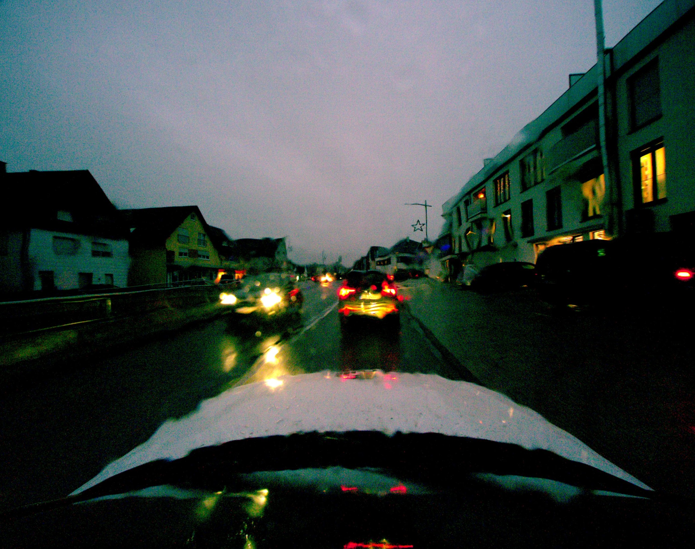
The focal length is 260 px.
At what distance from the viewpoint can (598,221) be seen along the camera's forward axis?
1258 centimetres

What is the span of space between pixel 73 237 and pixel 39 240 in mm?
2628

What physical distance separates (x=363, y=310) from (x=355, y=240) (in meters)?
1.94

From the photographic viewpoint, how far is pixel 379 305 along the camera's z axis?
23.7 ft

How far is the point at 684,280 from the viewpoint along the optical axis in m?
4.15

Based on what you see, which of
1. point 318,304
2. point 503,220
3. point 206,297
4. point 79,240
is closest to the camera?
point 206,297

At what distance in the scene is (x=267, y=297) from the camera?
329 inches

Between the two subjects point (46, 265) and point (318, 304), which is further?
point (46, 265)

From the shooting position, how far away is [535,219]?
674 inches

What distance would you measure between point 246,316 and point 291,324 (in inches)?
58.6

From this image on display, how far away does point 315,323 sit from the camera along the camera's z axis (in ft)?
26.5

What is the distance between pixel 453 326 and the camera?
711cm

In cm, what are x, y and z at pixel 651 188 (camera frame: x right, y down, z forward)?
(1189, -330, 1033)

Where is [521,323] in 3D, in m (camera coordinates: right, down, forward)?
(4.39, 1.29, 6.77)

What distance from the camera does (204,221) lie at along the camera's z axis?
135 ft

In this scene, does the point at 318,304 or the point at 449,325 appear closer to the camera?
the point at 449,325

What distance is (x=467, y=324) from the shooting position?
7045mm

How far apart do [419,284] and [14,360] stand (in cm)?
2571

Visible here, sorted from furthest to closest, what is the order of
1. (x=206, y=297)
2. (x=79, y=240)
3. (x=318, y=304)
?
(x=79, y=240), (x=318, y=304), (x=206, y=297)

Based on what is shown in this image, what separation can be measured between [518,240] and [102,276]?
39.2 meters

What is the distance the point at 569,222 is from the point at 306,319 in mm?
15188

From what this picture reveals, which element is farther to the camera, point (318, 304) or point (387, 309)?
point (318, 304)

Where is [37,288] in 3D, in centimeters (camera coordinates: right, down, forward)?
(-2632, 126, 2176)
